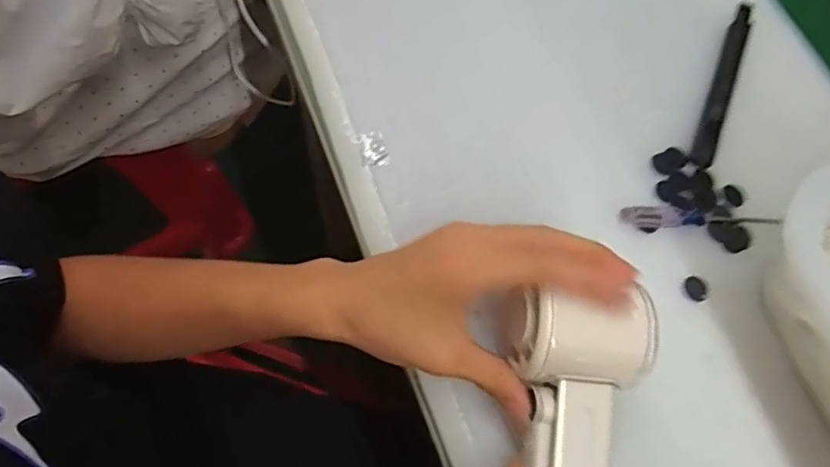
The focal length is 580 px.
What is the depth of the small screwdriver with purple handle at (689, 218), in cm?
36.2
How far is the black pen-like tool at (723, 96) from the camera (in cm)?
39.6
